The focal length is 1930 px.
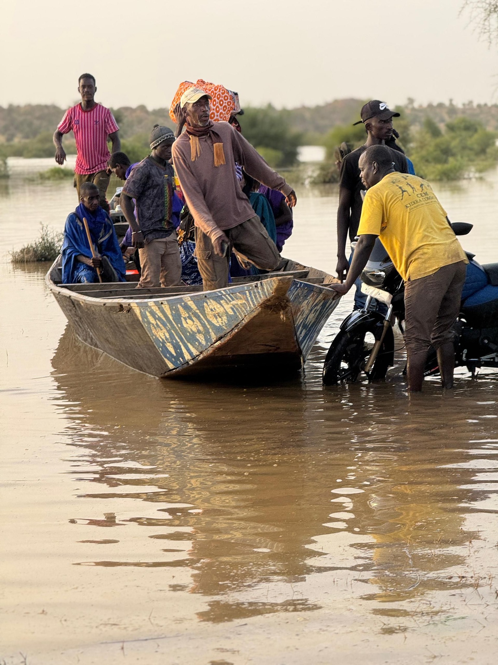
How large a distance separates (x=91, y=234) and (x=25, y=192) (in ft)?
156

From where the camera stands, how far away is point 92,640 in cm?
588

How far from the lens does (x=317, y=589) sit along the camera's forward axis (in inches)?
255

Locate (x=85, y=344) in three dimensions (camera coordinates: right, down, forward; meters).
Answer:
(-1.47, 0.10, 17.23)

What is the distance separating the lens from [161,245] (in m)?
15.1

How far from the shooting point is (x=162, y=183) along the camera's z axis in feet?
48.5

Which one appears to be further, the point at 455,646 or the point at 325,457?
the point at 325,457

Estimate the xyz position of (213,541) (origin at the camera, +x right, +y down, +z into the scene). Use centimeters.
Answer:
(-14, 81, 744)

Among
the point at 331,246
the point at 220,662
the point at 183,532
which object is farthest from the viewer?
the point at 331,246

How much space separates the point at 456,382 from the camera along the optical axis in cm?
1248

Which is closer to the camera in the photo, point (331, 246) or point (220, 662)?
point (220, 662)

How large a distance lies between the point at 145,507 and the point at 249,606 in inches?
84.2

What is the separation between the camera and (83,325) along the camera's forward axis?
15906 millimetres

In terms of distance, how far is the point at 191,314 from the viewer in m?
12.3

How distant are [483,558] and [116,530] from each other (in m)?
1.66

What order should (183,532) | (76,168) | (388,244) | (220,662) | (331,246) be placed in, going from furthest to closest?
(331,246), (76,168), (388,244), (183,532), (220,662)

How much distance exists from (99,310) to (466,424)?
430 cm

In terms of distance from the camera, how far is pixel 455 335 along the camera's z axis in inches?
464

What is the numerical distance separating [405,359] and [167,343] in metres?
2.23

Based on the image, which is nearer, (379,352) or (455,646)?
(455,646)

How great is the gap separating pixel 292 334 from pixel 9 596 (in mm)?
5842

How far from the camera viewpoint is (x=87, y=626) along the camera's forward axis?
6086mm

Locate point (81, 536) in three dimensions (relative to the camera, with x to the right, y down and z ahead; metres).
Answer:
(-0.67, 0.81, 7.68)
